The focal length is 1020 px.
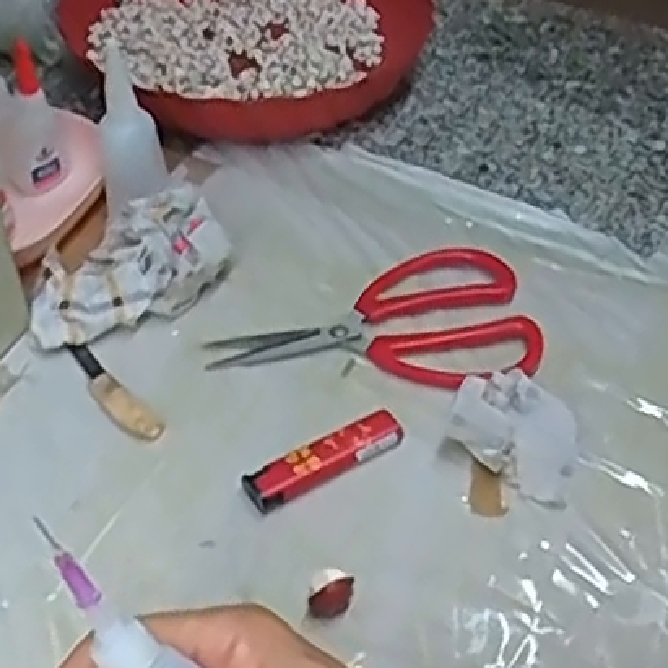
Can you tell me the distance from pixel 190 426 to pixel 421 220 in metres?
0.20

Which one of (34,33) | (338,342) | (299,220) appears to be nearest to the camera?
(338,342)

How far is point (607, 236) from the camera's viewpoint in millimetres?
610

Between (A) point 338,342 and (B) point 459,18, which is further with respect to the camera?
(B) point 459,18

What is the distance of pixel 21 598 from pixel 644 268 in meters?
0.38

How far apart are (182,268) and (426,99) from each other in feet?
0.86

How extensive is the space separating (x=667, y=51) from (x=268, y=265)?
1.352 feet

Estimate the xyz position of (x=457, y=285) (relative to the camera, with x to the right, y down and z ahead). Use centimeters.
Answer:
(6.7, -2.7, 55.0)

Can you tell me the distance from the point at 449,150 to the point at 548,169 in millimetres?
67

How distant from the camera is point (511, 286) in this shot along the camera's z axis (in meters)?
0.55

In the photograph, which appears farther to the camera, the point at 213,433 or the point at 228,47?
the point at 228,47

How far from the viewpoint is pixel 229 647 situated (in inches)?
12.17

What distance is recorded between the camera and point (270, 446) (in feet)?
1.55

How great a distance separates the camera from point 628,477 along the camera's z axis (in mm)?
464

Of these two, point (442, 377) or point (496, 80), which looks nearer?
point (442, 377)

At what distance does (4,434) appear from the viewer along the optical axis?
1.593 feet

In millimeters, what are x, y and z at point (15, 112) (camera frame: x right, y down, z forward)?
(-179, -124, 583)

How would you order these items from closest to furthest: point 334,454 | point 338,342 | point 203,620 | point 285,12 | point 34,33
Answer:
point 203,620 < point 334,454 < point 338,342 < point 34,33 < point 285,12

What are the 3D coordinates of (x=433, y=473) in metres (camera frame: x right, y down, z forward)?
(0.045, 0.064, 0.465)

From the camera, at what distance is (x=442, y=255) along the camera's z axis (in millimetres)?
568

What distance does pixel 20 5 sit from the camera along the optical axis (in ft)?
2.32

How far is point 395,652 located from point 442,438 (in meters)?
0.10

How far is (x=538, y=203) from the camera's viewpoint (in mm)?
635
